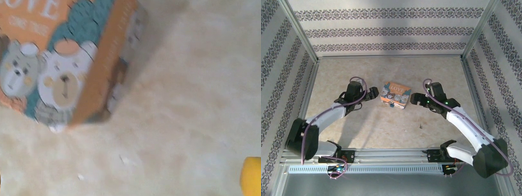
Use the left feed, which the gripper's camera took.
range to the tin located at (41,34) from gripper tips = 143 mm
